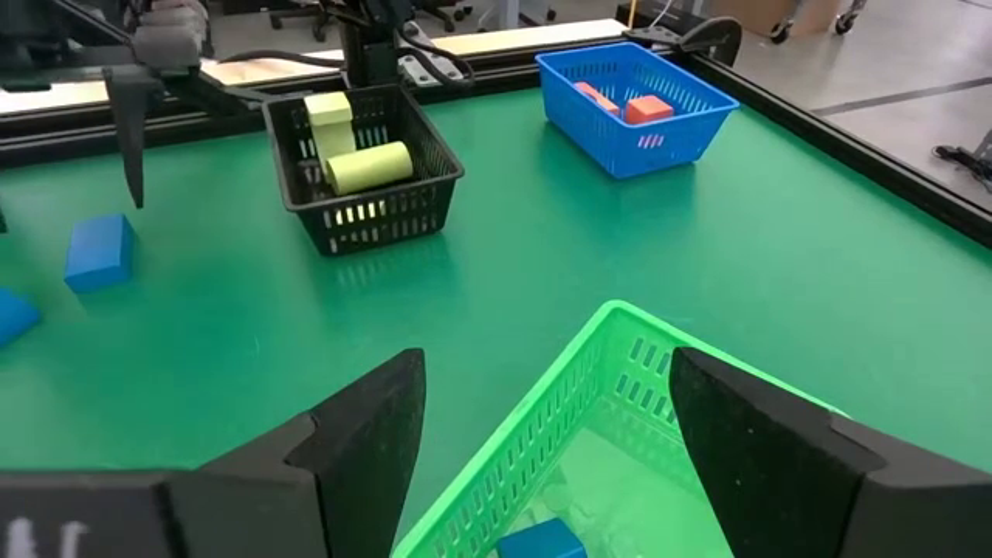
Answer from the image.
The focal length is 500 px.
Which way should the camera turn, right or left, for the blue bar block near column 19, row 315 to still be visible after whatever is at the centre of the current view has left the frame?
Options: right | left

left

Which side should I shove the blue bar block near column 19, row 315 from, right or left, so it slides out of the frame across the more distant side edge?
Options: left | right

left

